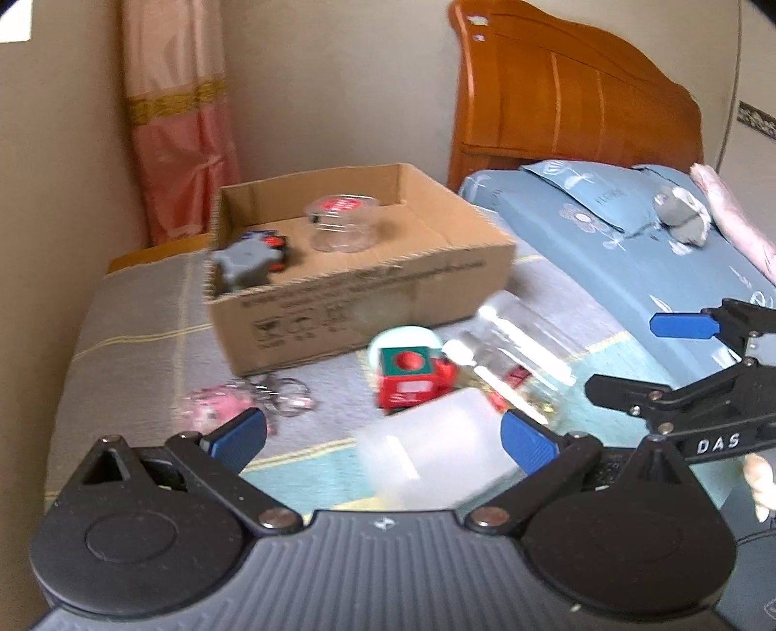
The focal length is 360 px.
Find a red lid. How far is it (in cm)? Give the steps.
Location: (342, 224)
Edge pixels: (310, 223), (376, 223)
Apparent span = 376 - 310 = 66 px
Actual span ≈ 7.1 cm
Depth = focal length × actual span / apparent span = 360 × 7.1 / 66 = 38.7 cm
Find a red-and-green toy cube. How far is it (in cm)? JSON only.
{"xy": [410, 376], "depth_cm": 21.8}
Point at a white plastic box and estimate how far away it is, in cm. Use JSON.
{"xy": [437, 456], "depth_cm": 18.4}
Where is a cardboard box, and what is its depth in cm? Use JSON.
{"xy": [369, 287], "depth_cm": 26.0}
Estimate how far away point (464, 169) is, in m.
1.053
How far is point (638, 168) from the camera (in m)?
1.167
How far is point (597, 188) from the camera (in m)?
0.862
